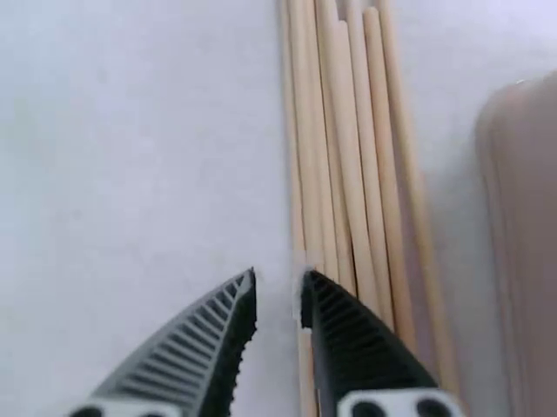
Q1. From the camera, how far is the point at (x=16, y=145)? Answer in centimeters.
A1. Roughly 15.9 centimeters.

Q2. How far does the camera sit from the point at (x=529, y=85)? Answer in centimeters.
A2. Approximately 13.1 centimeters.

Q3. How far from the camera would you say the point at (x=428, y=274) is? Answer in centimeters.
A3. 13.9 centimeters.

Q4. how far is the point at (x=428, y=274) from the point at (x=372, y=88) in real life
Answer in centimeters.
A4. It comes to 7.0 centimeters.

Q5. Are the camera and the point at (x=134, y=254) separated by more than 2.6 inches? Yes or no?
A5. yes

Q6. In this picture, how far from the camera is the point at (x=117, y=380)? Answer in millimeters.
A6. The camera is 84 millimeters from the point at (x=117, y=380).

